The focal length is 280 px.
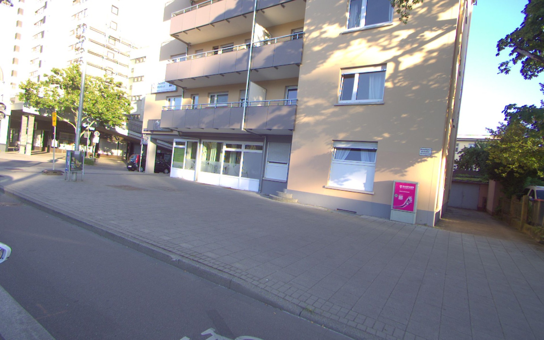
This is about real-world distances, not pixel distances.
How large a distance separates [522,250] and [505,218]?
1053 centimetres

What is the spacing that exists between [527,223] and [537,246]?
14.3 ft

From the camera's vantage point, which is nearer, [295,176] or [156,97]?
[295,176]

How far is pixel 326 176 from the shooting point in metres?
11.2

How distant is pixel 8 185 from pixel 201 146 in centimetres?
973

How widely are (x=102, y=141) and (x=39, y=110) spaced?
17172 mm

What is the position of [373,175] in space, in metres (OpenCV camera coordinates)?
(3.69, -0.08, 10.33)

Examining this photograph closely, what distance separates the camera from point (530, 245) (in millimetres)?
7611

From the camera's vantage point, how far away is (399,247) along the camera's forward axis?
20.7ft

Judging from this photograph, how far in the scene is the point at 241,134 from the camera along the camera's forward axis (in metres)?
15.6

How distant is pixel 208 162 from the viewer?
682 inches

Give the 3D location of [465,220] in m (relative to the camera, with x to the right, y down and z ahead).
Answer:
(9.23, 1.97, 13.44)

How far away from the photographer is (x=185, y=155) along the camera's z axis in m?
18.5

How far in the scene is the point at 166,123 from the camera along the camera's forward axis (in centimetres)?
1690

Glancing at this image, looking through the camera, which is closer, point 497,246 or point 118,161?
point 497,246

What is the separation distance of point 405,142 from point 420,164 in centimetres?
87

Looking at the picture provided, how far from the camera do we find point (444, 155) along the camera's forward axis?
949cm

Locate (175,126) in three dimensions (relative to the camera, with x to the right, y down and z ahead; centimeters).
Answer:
(-575, -288, 1640)

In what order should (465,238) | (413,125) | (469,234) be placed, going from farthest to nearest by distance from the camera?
(413,125)
(469,234)
(465,238)

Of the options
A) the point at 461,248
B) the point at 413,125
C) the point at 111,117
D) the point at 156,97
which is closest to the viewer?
the point at 461,248

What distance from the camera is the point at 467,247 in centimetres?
684

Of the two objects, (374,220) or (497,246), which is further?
(374,220)

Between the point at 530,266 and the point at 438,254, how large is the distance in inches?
70.8
